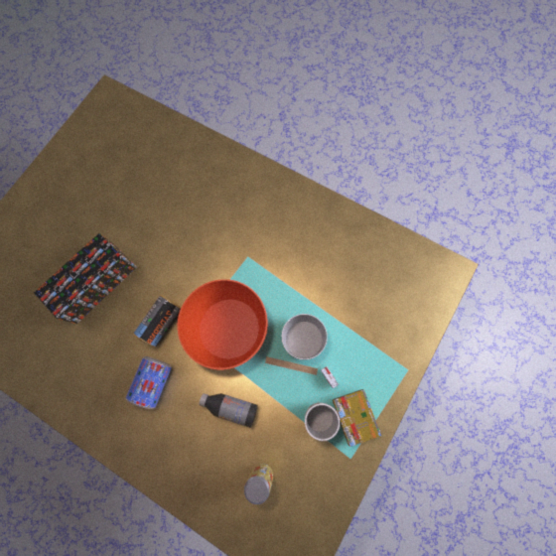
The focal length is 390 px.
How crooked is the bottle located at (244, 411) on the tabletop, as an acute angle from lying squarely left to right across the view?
Around 17°.
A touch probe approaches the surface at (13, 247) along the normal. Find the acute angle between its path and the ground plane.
Around 90°.
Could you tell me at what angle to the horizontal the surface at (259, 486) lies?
Around 1°.
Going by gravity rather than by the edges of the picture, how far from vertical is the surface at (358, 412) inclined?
Around 90°.
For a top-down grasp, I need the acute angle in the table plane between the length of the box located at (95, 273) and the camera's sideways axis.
Around 46°.
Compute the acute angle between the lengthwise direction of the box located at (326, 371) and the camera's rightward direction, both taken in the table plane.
Around 57°.
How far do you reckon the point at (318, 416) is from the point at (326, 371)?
Around 4 in.
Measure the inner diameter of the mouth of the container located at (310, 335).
Around 4 in.
